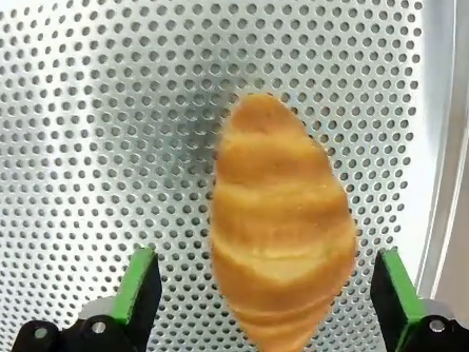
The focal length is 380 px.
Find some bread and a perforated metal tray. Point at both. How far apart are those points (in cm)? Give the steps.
Bread: pixel (281, 222), depth: about 14.9 cm
Perforated metal tray: pixel (90, 64), depth: about 16.3 cm
Difference in the image plane: about 11.2 cm
Depth difference = 16.3 - 14.9 = 1.4 cm
Straight-line distance = sqrt(difference in the image plane^2 + depth difference^2) = sqrt(11.2^2 + 1.4^2) = 11.3 cm
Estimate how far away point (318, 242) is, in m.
0.15
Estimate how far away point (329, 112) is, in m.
0.19
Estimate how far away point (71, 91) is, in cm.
16.6
